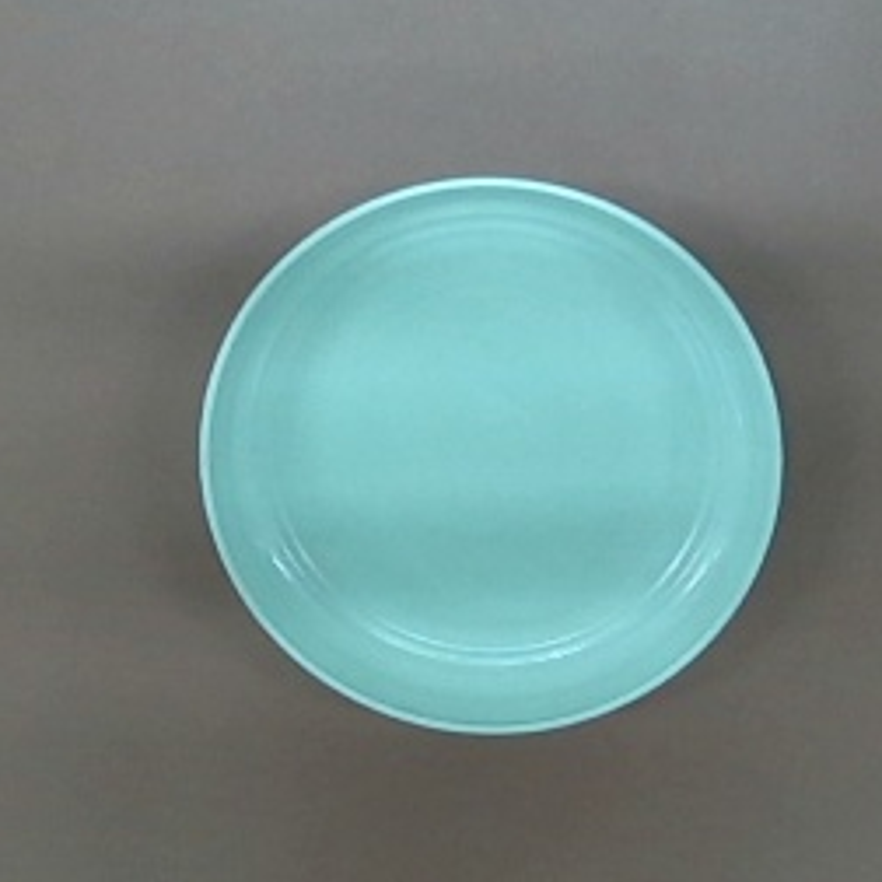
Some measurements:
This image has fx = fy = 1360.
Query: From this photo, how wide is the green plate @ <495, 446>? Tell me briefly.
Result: The green plate @ <495, 446> is roughly 196 mm across.
